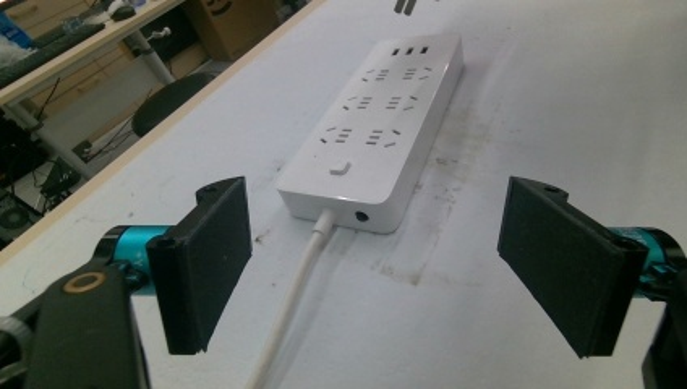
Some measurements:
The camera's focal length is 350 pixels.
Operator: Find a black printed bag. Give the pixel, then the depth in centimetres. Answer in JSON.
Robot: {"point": null, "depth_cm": null}
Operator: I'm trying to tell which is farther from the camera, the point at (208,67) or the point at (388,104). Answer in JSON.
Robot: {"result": "point at (208,67)"}
